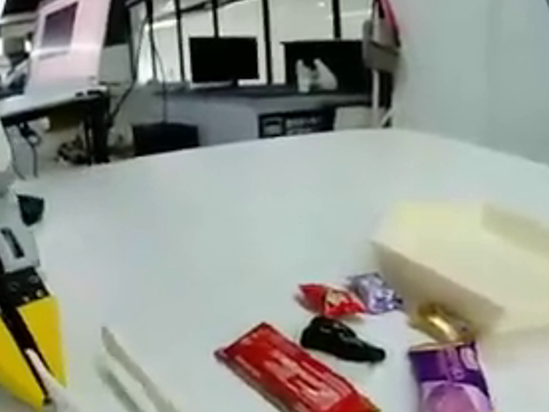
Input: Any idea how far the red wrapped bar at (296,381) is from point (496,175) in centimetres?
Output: ~66.1 centimeters
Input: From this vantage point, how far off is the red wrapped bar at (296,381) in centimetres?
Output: ~18.6 centimeters
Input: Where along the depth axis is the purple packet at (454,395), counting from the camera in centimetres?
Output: ~17.2 centimeters
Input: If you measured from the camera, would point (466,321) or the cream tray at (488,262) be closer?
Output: Point (466,321)
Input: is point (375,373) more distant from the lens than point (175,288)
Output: No
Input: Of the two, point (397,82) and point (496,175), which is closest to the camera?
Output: Point (496,175)
